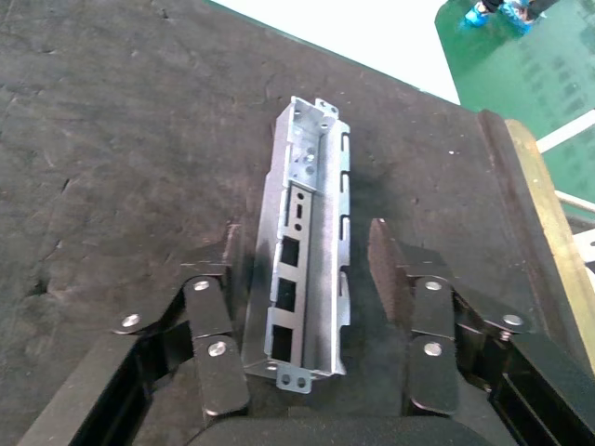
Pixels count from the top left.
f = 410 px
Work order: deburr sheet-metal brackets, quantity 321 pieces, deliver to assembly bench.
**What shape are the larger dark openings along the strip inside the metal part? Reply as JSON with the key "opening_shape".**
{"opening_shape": "rectangular"}

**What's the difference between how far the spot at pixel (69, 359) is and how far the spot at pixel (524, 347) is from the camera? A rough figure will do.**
29 millimetres

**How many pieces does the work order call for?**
The work order calls for 321 pieces.

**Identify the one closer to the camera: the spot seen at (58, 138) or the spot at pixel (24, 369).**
the spot at pixel (24, 369)

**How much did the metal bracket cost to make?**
The photo can't show what the metal bracket cost to make.

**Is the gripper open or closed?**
The gripper is open.

